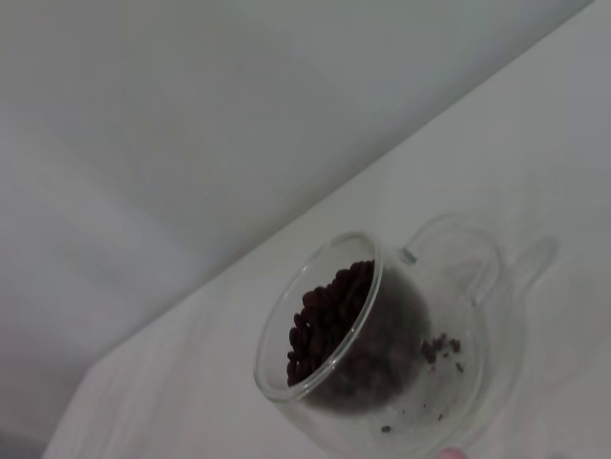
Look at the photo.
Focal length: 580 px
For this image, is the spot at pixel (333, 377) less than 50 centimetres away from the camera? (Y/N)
Y
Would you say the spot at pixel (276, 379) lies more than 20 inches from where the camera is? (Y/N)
N
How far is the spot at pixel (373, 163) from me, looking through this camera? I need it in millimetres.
494 millimetres
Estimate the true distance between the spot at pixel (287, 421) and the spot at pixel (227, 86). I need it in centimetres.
27.9 centimetres
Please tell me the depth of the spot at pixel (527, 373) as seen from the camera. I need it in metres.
0.241 metres
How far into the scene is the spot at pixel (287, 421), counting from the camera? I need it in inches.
14.2 inches
